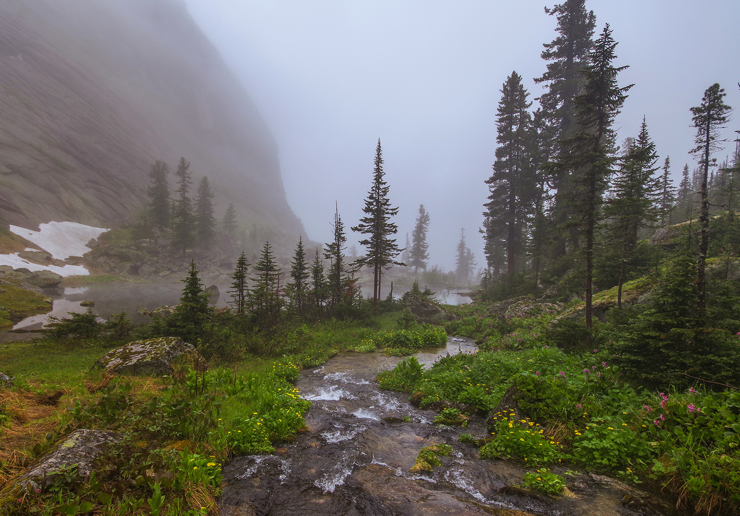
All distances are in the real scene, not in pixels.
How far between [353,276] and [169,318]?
51.5ft

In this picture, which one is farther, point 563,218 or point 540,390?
point 563,218

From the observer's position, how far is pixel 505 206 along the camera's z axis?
3394cm

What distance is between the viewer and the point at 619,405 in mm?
6105

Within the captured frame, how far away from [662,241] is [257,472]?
2662cm

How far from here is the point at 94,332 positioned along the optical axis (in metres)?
13.5

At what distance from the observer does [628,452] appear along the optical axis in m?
4.91

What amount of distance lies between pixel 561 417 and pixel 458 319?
17.9 meters

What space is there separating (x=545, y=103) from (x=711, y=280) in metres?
29.3

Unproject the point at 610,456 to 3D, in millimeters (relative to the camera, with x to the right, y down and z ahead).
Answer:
(4185, 3457, 4969)

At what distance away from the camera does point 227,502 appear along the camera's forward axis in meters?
4.27

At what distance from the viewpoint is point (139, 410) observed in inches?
218

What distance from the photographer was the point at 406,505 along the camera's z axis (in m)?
4.31

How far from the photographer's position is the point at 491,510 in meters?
4.14

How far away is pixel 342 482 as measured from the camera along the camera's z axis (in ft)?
16.1

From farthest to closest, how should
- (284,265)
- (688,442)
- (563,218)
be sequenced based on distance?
(284,265) → (563,218) → (688,442)

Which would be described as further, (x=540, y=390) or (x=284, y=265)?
(x=284, y=265)

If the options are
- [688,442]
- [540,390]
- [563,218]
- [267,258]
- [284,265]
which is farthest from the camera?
[284,265]

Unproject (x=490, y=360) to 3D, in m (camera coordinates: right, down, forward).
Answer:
(4.15, 3.53, 9.84)

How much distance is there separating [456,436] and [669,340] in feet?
17.1

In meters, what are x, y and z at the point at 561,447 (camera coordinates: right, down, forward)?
(3.68, 3.64, 5.49)

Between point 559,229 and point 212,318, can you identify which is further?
point 212,318

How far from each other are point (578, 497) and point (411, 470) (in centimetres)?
257
